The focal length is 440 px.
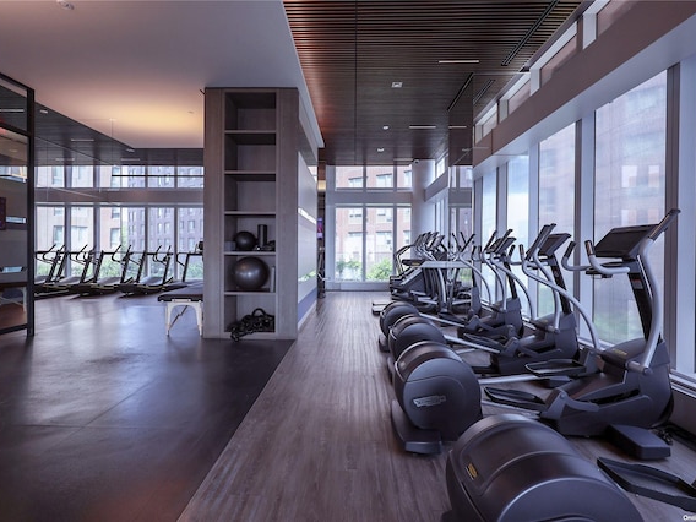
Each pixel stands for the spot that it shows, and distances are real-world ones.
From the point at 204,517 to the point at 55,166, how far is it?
9.82m

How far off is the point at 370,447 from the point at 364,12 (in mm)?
4355

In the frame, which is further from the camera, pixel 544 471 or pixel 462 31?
pixel 462 31

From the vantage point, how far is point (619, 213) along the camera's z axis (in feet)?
15.0

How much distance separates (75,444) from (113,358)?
2217 mm

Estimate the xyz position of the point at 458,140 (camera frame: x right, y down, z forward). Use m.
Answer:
(2.01, -2.19, 8.00)

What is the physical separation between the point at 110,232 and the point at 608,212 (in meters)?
11.6

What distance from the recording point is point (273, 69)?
5058 millimetres

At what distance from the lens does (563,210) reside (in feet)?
19.0

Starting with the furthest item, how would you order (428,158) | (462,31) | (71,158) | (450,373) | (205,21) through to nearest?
1. (428,158)
2. (71,158)
3. (462,31)
4. (205,21)
5. (450,373)

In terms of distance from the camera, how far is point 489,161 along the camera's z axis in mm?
7695

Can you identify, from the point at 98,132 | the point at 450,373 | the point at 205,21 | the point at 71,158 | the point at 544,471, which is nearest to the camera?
the point at 544,471

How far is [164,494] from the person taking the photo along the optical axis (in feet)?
6.68

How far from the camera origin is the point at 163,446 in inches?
99.7

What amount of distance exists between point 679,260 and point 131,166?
1266 centimetres

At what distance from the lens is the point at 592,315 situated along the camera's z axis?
5.03 m

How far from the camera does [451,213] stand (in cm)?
817

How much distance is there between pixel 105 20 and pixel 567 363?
196 inches

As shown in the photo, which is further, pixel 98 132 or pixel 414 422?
pixel 98 132

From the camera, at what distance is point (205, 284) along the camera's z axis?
224 inches

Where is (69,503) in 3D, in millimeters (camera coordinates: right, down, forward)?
(-1267, 1100, 1947)

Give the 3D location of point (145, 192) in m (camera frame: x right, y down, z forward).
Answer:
(-5.99, -2.01, 12.72)

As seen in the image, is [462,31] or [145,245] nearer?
[462,31]
